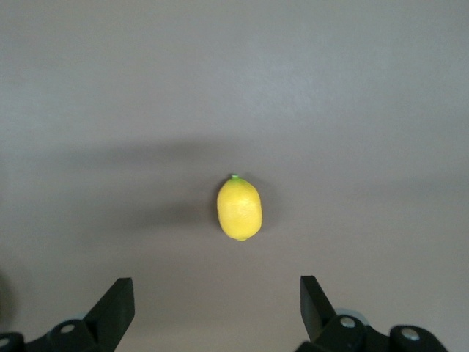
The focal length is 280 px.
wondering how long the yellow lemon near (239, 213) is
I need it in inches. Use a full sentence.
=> The real-world length of the yellow lemon near (239, 213) comes to approximately 3.6 inches.
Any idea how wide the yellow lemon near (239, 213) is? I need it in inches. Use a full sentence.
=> Edge to edge, the yellow lemon near (239, 213) spans 2.3 inches.
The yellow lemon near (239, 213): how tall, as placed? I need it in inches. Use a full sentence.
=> The yellow lemon near (239, 213) rises 1.9 inches from the table.
